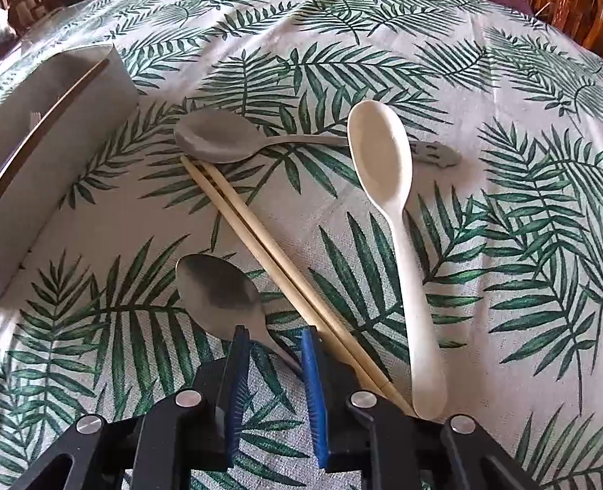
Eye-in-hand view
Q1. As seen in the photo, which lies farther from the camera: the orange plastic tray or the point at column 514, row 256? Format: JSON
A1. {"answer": null}

Q2. Measure the point at column 129, row 43 to the point at column 257, row 159, straight line. Give it in inches. Format: JSON
A2. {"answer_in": 11.0}

Q3. How far from the camera would you say the point at column 458, row 195 is, in inches? Format: JSON
A3. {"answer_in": 6.2}

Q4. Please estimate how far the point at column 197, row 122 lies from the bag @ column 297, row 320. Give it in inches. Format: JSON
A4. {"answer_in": null}

Q5. Locate a grey tray and estimate the distance from the camera (inches). Format: JSON
A5. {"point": [66, 132], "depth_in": 6.4}

